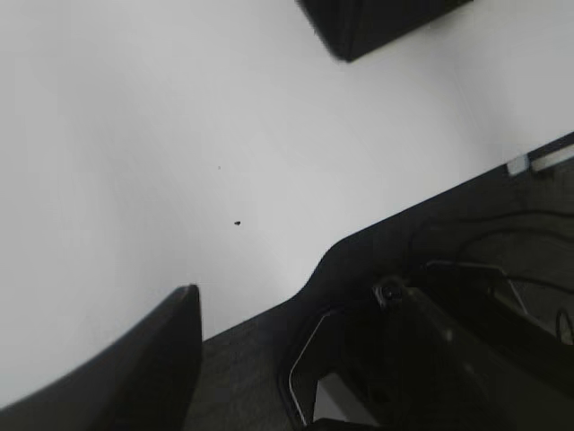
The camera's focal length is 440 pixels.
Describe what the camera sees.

A plain white tabletop fills most of the view, with a small dark speck on it and part of a black object at the top edge. Below the table's edge is a dark floor area with black items and cables. Dark, blurry gripper fingers show along the bottom.

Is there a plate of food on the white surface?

No, there isn't.

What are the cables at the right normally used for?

Carrying power or data.

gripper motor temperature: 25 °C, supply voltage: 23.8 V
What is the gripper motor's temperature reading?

The gripper motor temperature reads 25 °C.

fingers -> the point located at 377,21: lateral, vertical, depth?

0.067 m right, 0.084 m up, 0.287 m forward

